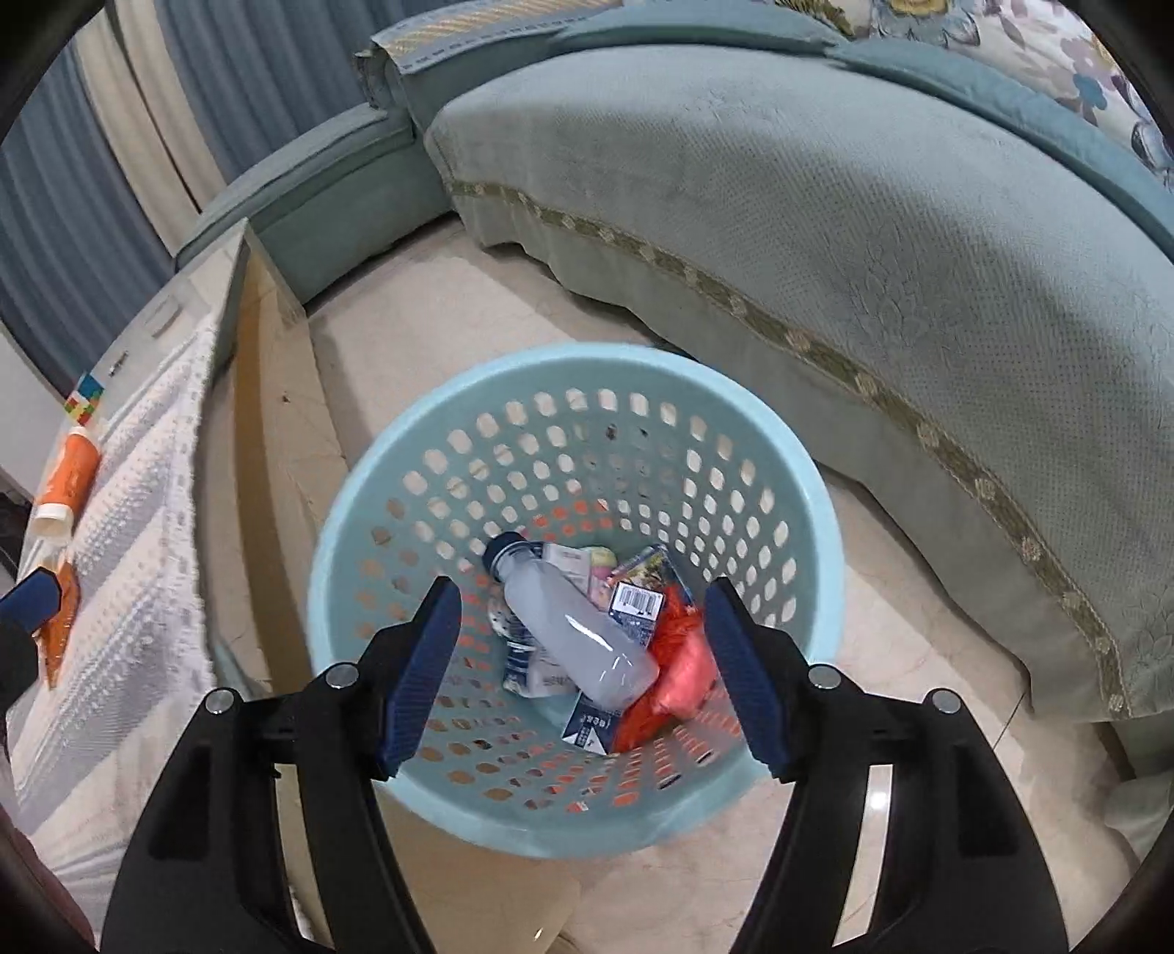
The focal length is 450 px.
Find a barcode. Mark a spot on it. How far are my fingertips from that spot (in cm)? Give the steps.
Where the fingertips would meet: pixel (590, 601), depth ≈ 12.9 cm
Barcode: pixel (633, 601), depth ≈ 34.6 cm
Forward = object depth - fingertip depth = 34.6 - 12.9 = 21.7 cm
Right of the fingertips ≈ 3.5 cm
Down from the fingertips ≈ 6.1 cm
Straight-line distance = √(forward² + right² + down²) = √(21.7² + 3.5² + 6.1²) = 22.8 cm
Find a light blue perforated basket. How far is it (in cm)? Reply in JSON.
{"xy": [625, 448], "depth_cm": 31.9}
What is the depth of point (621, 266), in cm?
61.0
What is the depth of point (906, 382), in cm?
33.6
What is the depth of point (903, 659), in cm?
40.0
